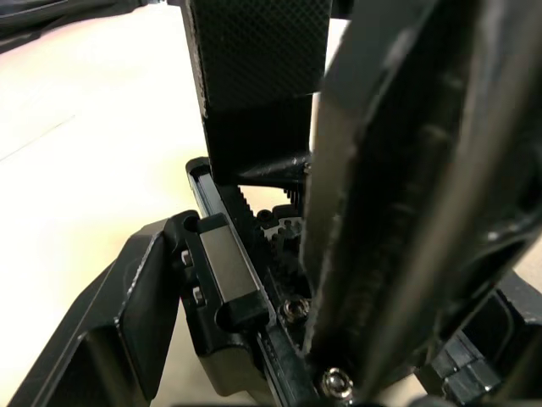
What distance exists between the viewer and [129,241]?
0.248ft

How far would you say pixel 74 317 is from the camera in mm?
60

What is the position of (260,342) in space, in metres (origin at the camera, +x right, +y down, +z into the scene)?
(-0.002, 0.027, 0.064)

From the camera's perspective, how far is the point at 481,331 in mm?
64

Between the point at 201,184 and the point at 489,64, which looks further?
the point at 201,184

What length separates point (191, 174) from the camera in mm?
104

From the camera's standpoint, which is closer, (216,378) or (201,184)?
(216,378)

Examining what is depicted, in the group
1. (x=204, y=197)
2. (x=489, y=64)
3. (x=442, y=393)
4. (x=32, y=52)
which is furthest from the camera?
(x=32, y=52)

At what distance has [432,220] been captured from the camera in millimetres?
47

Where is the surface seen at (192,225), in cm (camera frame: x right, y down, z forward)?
(-2.0, 0.6, 8.7)

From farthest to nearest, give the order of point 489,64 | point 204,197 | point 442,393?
1. point 204,197
2. point 442,393
3. point 489,64

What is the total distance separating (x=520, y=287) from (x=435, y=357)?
0.02 meters

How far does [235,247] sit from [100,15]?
54.7 centimetres

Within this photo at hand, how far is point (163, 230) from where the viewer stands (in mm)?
82

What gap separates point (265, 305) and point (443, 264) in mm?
33

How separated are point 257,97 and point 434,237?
53 millimetres

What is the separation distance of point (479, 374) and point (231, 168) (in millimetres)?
74

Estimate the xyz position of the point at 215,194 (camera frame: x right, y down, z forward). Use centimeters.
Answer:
(-1.7, -0.2, 10.1)

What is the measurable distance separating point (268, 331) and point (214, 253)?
22 mm

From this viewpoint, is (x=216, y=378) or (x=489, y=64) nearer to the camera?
(x=489, y=64)

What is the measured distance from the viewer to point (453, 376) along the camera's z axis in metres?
0.06

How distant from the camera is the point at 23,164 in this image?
209 millimetres

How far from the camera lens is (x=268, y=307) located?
0.218 ft
